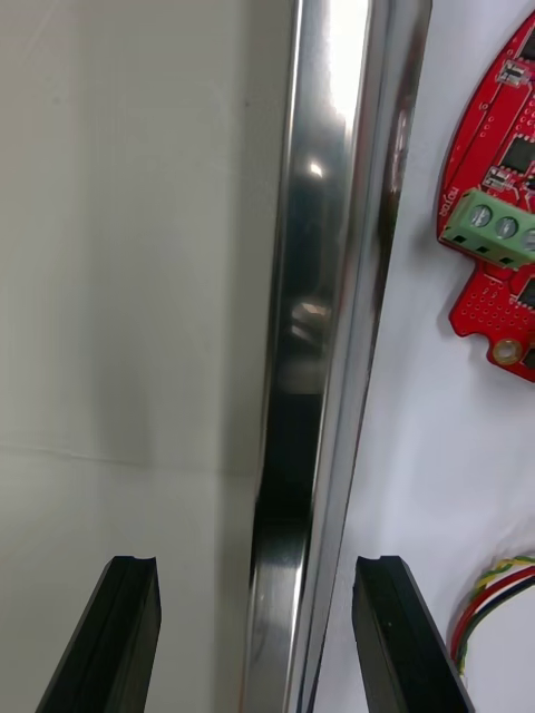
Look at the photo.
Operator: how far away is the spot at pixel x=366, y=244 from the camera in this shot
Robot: 7.9 centimeters
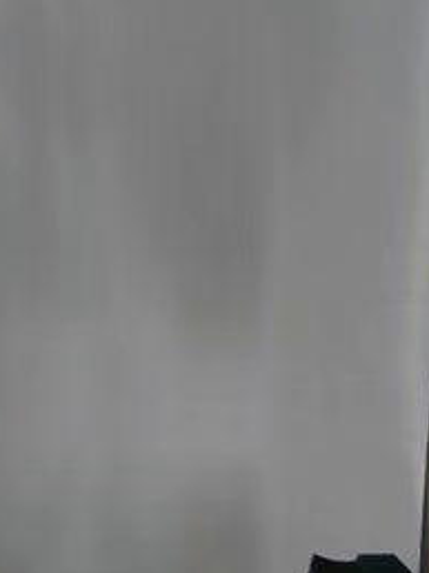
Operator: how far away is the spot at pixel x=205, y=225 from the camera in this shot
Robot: 12.2 centimeters
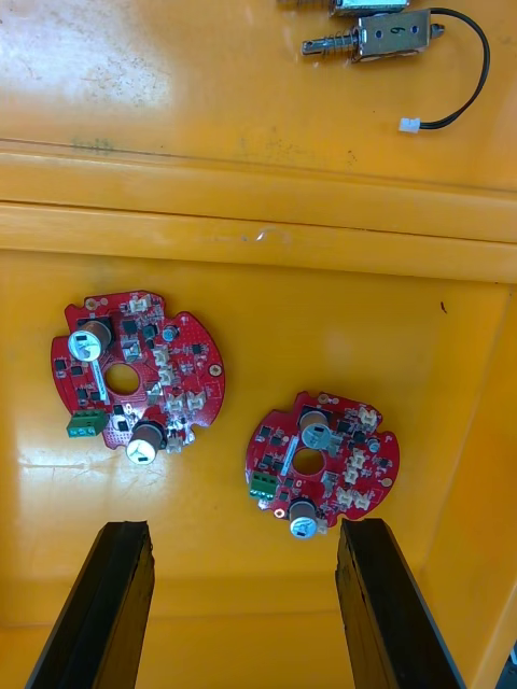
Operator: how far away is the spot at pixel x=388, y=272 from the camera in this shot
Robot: 15.7 centimeters
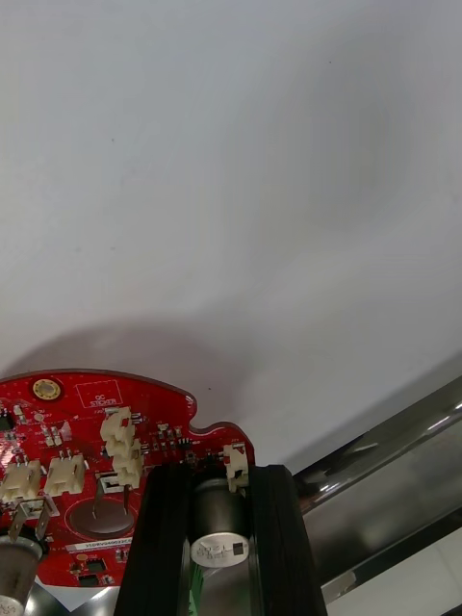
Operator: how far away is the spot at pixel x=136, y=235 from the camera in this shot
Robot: 9.8 centimeters
